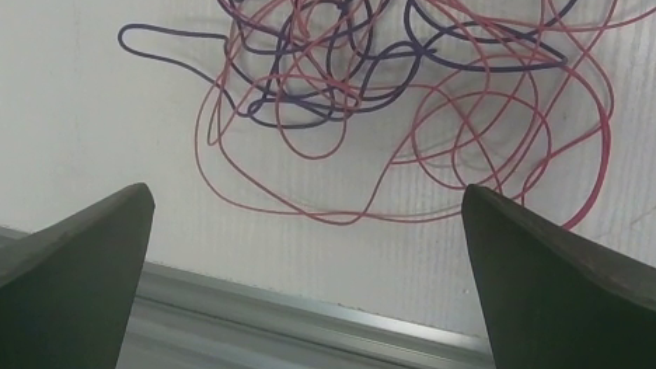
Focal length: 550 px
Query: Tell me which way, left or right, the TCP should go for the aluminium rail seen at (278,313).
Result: Left
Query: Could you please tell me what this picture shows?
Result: Tangled red and dark purple-blue cords lie on a pale surface beside a grey metallic rail, with two dark gripper fingers reaching in from the edges.
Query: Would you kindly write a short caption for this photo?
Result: A robot gripper hovers over a tangle of red and dark blue cords.
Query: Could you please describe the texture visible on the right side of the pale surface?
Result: It has faint, fine parallel lines that give it a ribbed look.
